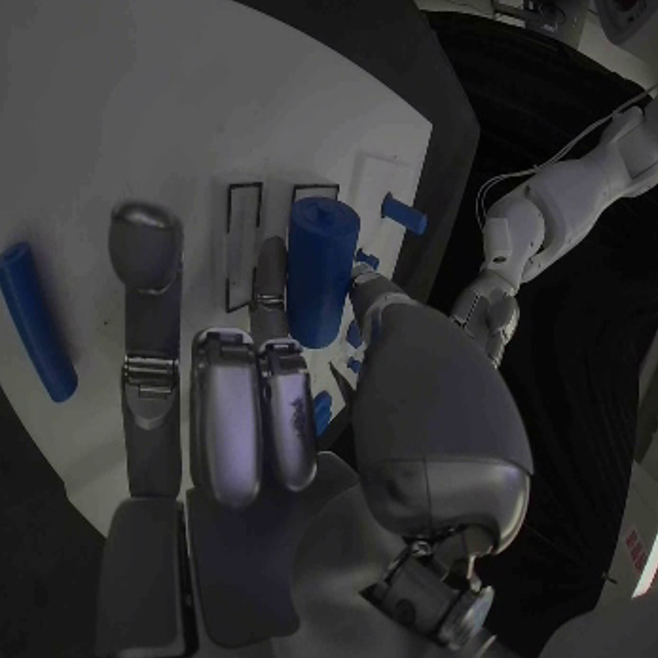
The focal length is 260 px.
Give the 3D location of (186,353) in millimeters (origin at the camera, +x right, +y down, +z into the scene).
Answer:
(-80, 12, 131)

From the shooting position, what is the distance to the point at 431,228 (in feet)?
1.431

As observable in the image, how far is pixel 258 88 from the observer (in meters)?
0.099

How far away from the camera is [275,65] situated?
0.327ft

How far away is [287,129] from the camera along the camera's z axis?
122 mm

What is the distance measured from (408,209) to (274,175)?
5.37 inches

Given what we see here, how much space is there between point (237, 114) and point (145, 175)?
0.160 ft

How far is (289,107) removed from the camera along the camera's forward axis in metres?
0.117

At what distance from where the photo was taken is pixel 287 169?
0.134m

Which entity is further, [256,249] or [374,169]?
[374,169]

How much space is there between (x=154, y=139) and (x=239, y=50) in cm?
5.1

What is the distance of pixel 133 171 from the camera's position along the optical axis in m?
0.074

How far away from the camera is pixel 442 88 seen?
256 millimetres

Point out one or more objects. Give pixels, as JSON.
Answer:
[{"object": "blue cylinder", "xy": [321, 268]}]

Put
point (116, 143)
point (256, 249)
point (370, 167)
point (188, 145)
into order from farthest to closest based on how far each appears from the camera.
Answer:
1. point (370, 167)
2. point (256, 249)
3. point (188, 145)
4. point (116, 143)

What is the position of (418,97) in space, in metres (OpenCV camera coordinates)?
(0.098, -0.195, 0.218)

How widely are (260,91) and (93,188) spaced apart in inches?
3.32

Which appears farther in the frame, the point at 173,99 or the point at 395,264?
the point at 395,264
